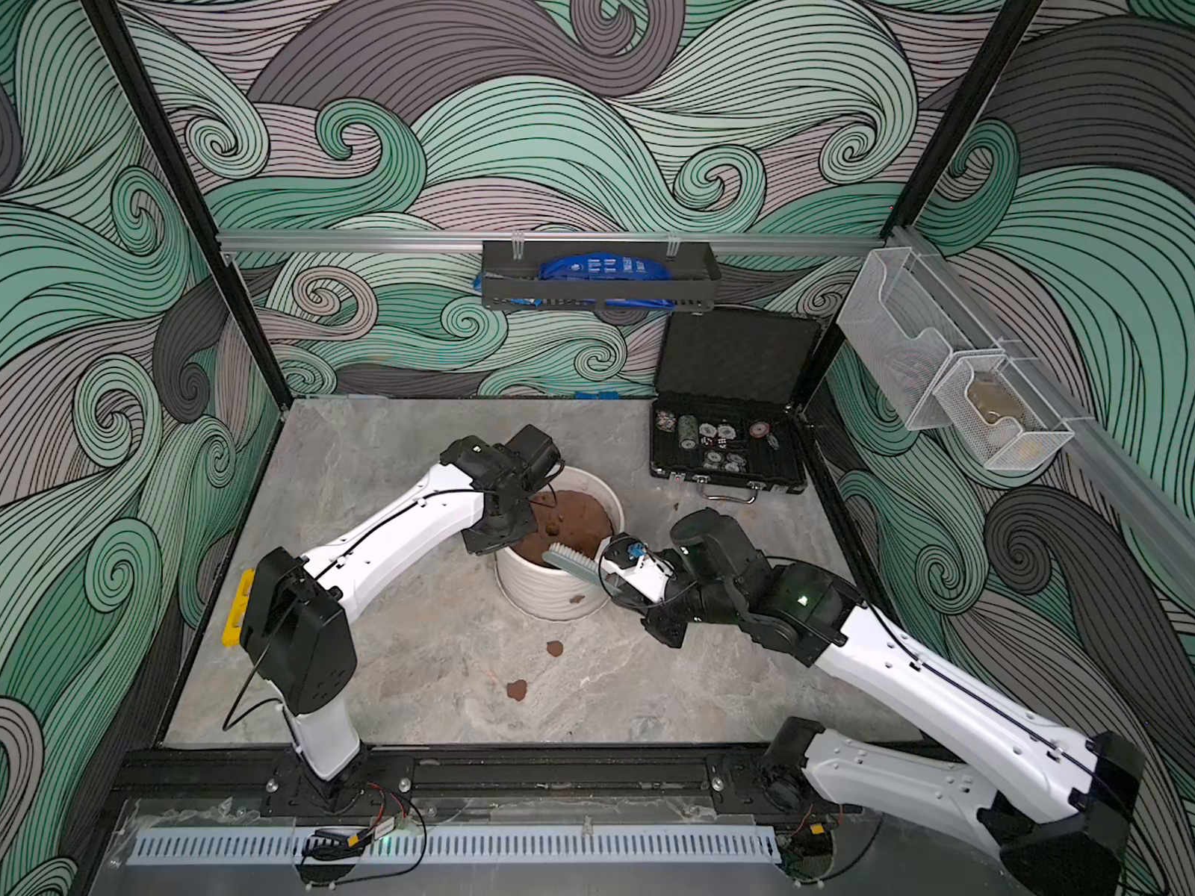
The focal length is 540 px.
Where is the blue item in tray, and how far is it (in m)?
(620, 266), 0.940 m
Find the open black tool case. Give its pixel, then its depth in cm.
(725, 422), 117.7 cm
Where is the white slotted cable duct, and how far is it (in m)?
(146, 843), 0.706 m
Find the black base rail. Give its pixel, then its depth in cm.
(641, 781), 75.9 cm
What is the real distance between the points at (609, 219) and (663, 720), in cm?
82.2
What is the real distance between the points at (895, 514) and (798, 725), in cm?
50.2
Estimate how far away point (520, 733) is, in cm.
79.7
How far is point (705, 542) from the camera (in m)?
0.54
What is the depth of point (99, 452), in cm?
72.2
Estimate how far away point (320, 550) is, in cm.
48.3
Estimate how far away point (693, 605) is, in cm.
59.5
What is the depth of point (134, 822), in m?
0.71
